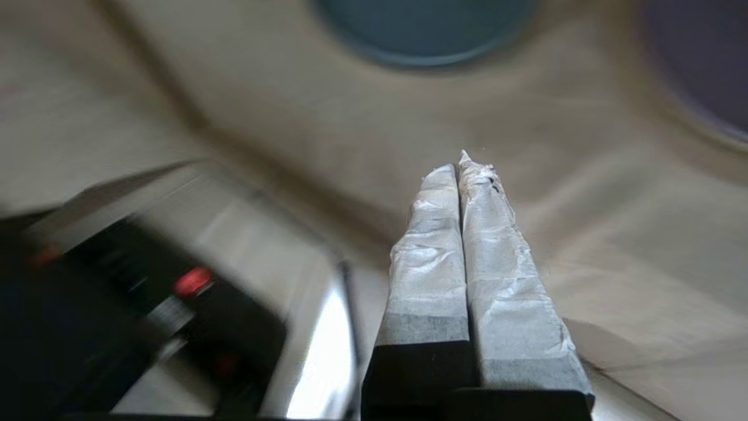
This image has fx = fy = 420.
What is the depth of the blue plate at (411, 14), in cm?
35.9
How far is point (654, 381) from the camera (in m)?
0.576
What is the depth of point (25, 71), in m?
0.924
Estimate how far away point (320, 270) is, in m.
0.530
